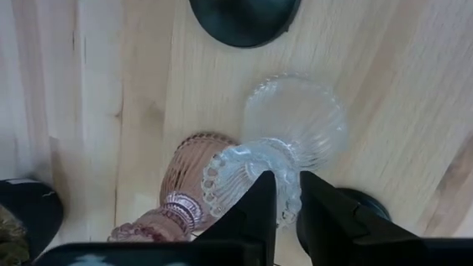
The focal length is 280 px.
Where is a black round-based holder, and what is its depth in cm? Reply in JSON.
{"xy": [244, 10], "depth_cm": 15.2}
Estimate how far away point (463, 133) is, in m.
0.164
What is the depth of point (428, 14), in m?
0.148
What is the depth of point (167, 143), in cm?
21.4
